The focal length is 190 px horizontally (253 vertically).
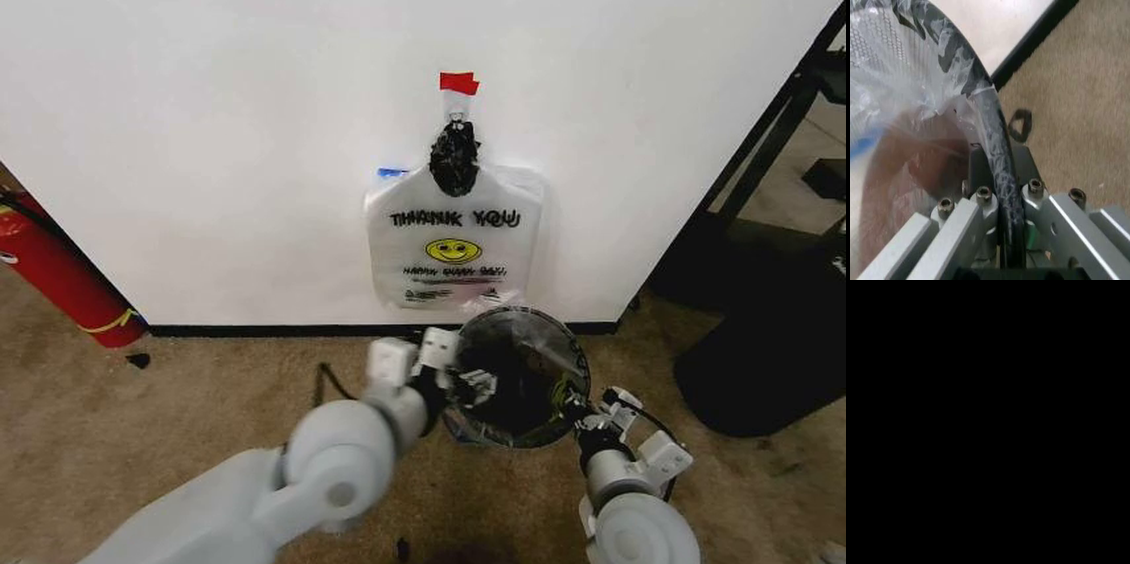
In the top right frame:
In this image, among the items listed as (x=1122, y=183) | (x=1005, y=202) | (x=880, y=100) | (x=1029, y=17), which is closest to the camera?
(x=1005, y=202)

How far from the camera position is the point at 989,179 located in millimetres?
100

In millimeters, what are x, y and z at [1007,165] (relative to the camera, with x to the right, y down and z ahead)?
(8, 9, 90)

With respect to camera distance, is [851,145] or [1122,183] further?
[1122,183]

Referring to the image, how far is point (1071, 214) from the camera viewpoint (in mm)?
74

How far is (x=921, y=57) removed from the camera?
125mm

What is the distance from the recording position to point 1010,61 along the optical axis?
49.9 centimetres

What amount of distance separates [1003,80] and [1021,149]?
16.45 inches

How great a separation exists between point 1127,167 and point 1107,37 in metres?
0.224

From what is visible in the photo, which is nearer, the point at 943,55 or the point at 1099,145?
the point at 943,55

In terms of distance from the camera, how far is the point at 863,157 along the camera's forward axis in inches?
7.17

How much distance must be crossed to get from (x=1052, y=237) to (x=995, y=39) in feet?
1.388

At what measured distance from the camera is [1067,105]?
0.434 metres

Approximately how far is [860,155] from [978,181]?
14.8 centimetres

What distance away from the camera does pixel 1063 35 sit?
489 mm

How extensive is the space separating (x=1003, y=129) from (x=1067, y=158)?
344 millimetres

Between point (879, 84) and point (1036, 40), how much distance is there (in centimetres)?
43.6

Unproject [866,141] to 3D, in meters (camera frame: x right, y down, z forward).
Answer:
(-0.123, 0.001, 0.178)

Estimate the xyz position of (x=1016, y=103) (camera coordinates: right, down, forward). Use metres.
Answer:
(0.068, -0.070, 0.500)

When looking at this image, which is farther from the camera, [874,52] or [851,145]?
[851,145]

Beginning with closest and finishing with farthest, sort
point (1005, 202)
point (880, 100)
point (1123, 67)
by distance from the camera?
point (1005, 202) → point (880, 100) → point (1123, 67)

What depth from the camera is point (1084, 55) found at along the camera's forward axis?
1.471ft

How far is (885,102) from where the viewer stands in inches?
6.48
